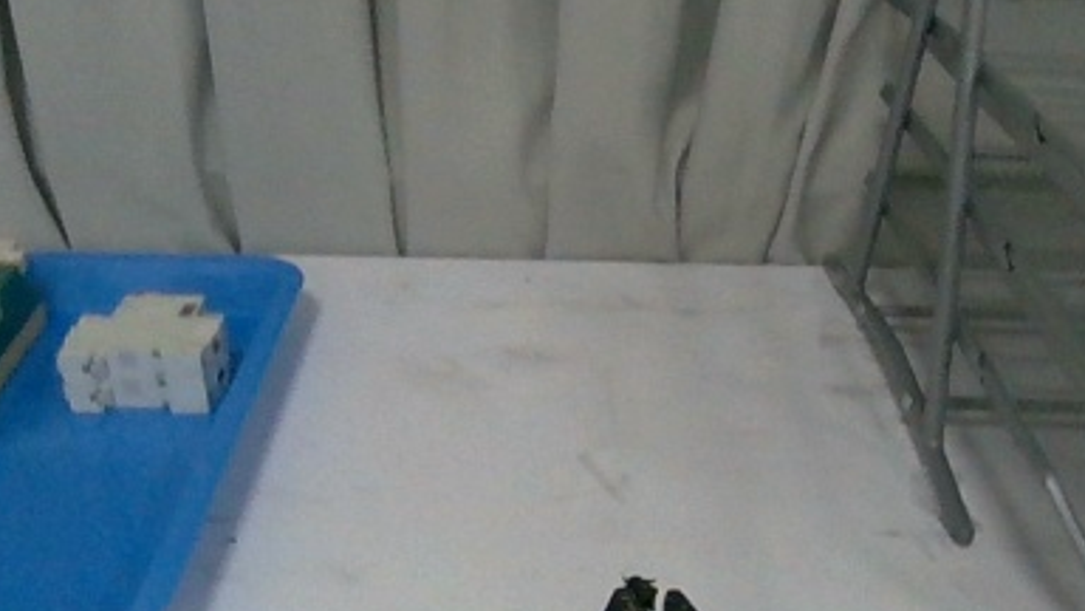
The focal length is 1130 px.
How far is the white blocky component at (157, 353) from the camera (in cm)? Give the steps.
Real size: about 8.3 cm
Opposite edges: (60, 353), (230, 353)
Size in pixels = 230 - 60 = 170 px
Distance = focal length * real size / size in pixels = 1130 * 8.3 / 170 = 55.2 cm
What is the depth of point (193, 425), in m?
0.571
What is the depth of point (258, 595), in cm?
46.9
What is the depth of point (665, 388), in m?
0.611
